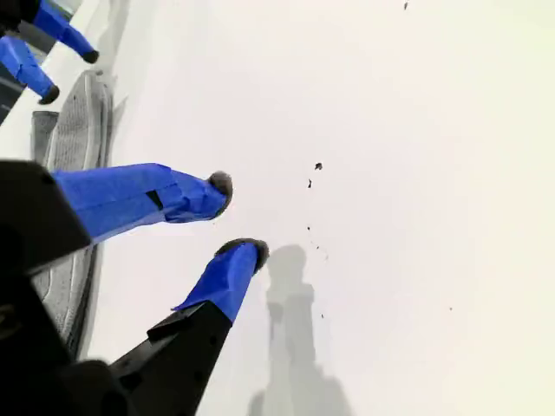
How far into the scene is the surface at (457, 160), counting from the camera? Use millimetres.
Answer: approximately 126mm
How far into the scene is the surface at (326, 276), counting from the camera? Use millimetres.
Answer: approximately 145mm
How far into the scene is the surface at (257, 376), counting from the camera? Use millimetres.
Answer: approximately 150mm
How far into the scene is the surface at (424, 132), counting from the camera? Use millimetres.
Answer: approximately 137mm
